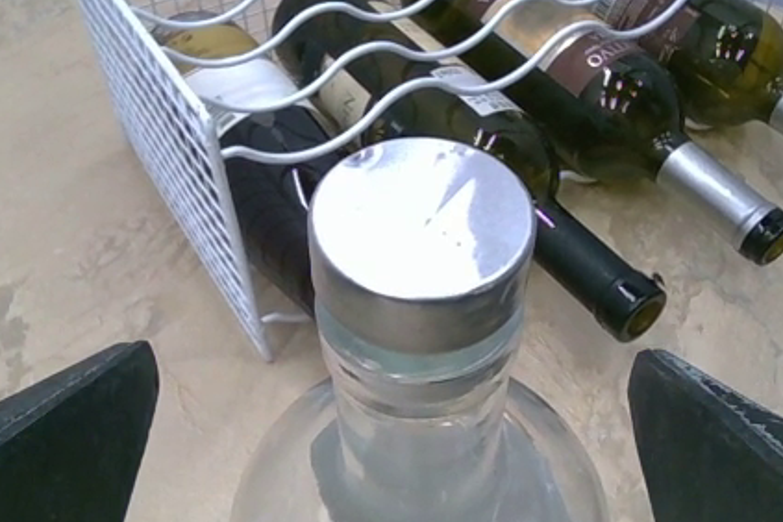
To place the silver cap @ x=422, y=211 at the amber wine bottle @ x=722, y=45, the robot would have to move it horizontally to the right in the image.
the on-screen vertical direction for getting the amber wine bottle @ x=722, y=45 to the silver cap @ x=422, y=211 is down
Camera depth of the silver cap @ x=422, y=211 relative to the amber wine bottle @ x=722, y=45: closer.
